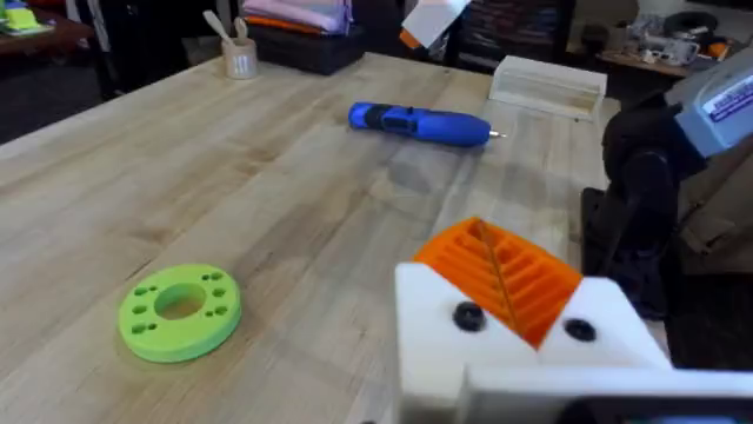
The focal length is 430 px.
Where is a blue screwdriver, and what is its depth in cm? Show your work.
Position in the image: (451, 128)
Opposite edges: (348, 114), (499, 135)
Span in pixels = sqrt((499 - 348)^2 + (135 - 114)^2) = 152 px
Actual span ≈ 23.2 cm
Distance = focal length * actual span / span in pixels = 430 * 23.2 / 152 = 65.6 cm
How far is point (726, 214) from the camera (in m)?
1.237
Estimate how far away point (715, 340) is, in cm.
128.8
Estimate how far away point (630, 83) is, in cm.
165.2
